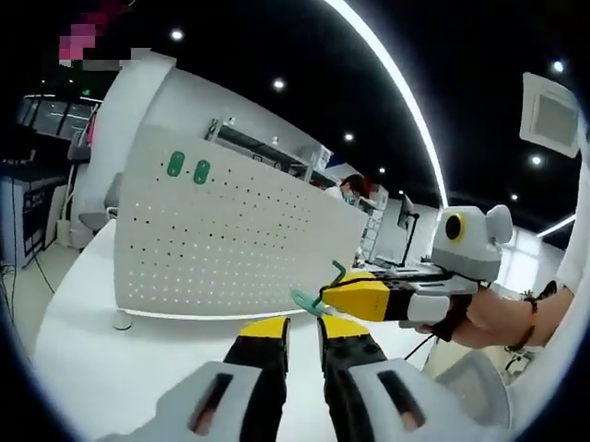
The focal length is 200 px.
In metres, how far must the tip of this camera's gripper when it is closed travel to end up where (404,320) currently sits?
0.090

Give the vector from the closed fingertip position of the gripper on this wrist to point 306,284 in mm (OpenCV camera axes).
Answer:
(22, 129, 444)

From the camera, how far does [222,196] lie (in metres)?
0.349

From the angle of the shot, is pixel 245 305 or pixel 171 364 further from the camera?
pixel 245 305

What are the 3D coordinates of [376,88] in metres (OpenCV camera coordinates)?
(1.037, -1.851, 2.012)

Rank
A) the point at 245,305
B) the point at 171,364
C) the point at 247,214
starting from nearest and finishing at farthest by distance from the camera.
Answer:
the point at 171,364 → the point at 247,214 → the point at 245,305

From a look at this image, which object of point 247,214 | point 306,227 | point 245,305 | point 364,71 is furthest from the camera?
point 364,71

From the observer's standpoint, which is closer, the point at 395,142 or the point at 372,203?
the point at 395,142

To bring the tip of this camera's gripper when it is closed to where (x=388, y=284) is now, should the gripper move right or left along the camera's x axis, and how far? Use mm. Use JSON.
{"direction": "right", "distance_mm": 68}

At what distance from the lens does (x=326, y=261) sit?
0.599m

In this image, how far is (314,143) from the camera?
366.6 cm

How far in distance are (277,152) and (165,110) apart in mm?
1787

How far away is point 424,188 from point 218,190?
594.0 centimetres

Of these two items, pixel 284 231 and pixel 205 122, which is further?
pixel 205 122

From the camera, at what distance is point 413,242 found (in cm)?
533.1

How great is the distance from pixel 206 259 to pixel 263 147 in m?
2.510

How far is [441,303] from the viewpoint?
104 millimetres

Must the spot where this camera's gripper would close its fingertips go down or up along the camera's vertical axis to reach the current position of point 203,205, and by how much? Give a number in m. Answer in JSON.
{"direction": "up", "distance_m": 0.087}

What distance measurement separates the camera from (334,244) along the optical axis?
0.602m

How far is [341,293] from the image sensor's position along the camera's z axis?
0.131 m

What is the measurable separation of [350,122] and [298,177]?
1421 millimetres

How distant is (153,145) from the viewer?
0.785ft

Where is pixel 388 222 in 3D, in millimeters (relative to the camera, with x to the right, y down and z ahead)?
(2634, -90, 5384)

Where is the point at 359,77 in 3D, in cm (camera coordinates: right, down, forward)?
(77.9, -192.0, 190.7)

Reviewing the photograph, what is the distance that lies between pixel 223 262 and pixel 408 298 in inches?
14.10

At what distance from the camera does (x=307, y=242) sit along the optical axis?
523 mm

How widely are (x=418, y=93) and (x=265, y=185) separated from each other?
262.3 centimetres
